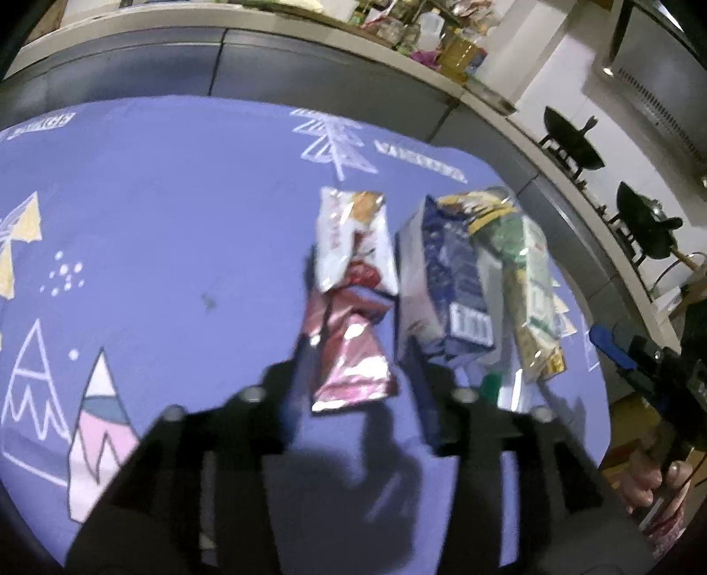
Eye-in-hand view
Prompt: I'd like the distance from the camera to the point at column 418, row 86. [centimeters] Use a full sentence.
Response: The camera is separated from the point at column 418, row 86 by 63.4 centimeters.

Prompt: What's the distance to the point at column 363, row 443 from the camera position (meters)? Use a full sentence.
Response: From the lens, the point at column 363, row 443 is about 0.127 meters away.

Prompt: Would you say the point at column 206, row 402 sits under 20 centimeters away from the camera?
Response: Yes

